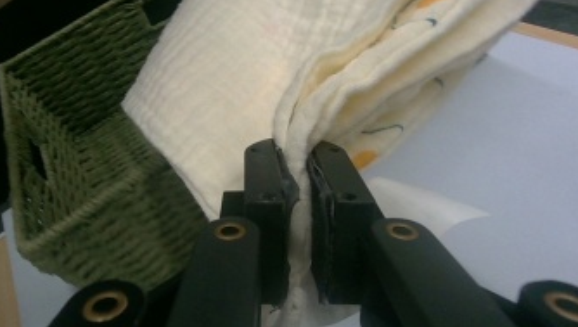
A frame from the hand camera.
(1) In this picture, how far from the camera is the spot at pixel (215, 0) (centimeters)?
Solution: It's 16.9 centimeters away.
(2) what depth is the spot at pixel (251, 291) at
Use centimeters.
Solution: Its depth is about 5.7 centimeters.
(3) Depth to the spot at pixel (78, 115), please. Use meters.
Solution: 0.406 meters or so.
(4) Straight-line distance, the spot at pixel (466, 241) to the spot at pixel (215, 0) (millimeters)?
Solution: The distance is about 214 millimeters.
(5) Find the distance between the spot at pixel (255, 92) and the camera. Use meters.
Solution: Roughly 0.143 meters.
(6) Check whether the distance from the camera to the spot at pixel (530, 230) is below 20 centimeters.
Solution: no
